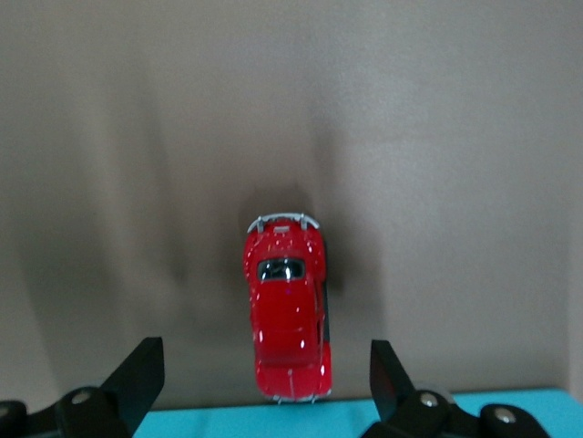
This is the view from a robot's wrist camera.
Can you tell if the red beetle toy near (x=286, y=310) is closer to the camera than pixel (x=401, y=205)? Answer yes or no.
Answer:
yes
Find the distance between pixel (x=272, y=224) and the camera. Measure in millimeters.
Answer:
around 189 millimeters
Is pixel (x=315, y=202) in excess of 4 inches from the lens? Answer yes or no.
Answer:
yes
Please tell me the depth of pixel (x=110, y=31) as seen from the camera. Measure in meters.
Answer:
around 0.186 meters
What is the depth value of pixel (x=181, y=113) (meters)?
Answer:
around 0.192 meters
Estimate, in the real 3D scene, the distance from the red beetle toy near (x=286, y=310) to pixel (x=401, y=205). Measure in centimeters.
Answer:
around 8.5 centimeters
